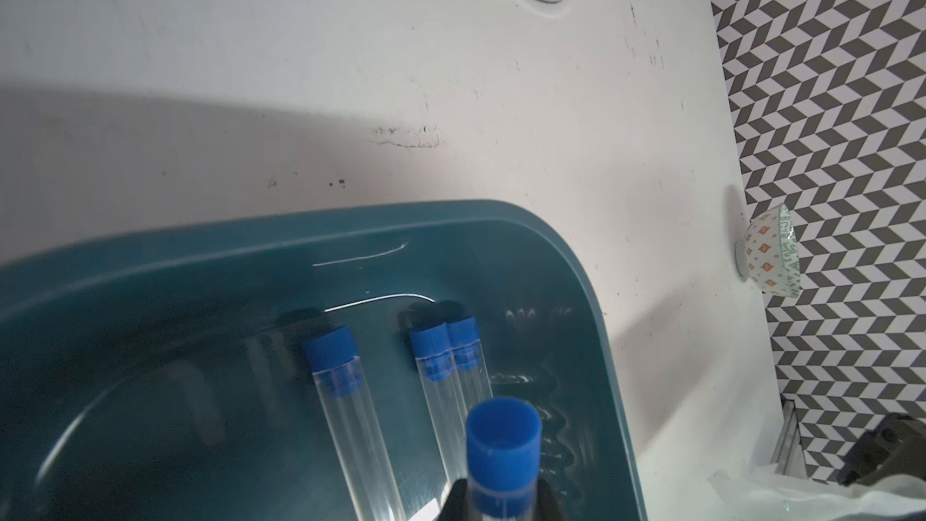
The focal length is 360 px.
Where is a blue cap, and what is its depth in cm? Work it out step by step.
Location: (502, 416)
Edges: (467, 457), (539, 457)
Size in pixels = 539 - 467 = 72 px
Physical size ~ 1.4 cm
Distance from the camera = focal length * physical size / size in pixels = 360 * 1.4 / 72 = 7.0 cm
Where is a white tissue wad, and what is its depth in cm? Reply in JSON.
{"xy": [805, 515], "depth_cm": 18.2}
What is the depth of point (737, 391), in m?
0.435
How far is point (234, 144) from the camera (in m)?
0.119
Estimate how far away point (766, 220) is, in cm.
47.9
